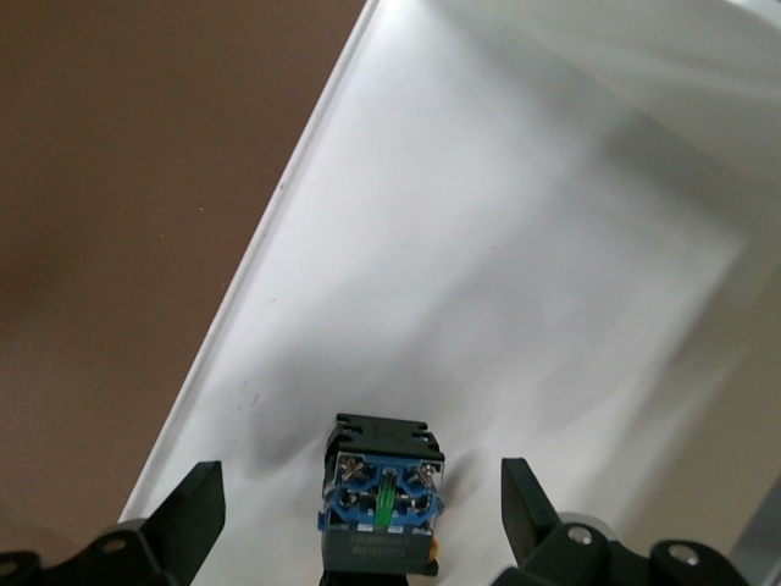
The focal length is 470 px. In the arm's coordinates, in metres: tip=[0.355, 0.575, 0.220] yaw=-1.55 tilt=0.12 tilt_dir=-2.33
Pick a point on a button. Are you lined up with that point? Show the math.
Button: pixel (383, 508)
Spot straight below the gripper: (362, 466)
Offset right in the image ≈ 0.005 m
Offset up in the image ≈ -0.001 m
Image right, in the arm's axes = (cos(yaw), sin(yaw)) = (cos(-1.55), sin(-1.55)) = (0.021, -1.000)
Image up, in the arm's axes = (-sin(yaw), cos(yaw)) = (1.000, 0.021)
Move = offset right · image right + offset up · image up = 0.005 · (0.021, -1.000) + (-0.001) · (1.000, 0.021) = (-0.001, -0.005) m
Target = tip + move = (0.355, 0.575) + (-0.001, -0.005) = (0.354, 0.570) m
Distance to move = √((-0.001)² + (-0.005)²) = 0.005 m
Lined up (within 0.02 m)? 0.005 < 0.02, so yes
